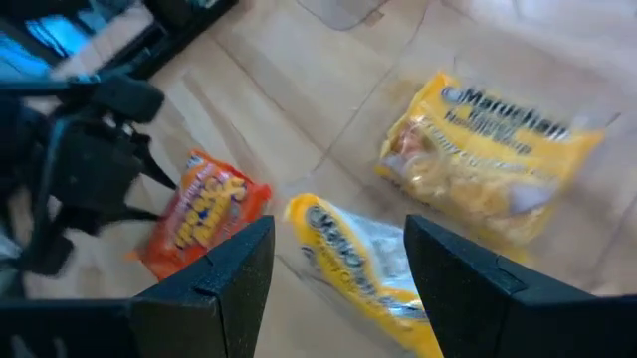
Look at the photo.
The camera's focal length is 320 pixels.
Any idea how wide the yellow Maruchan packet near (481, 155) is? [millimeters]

roughly 131 mm

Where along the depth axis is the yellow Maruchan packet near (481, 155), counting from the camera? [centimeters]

roughly 25.2 cm

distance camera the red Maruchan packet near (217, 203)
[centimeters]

roughly 30.7 cm

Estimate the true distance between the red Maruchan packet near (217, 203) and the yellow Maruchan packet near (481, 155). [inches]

roughly 9.2 in

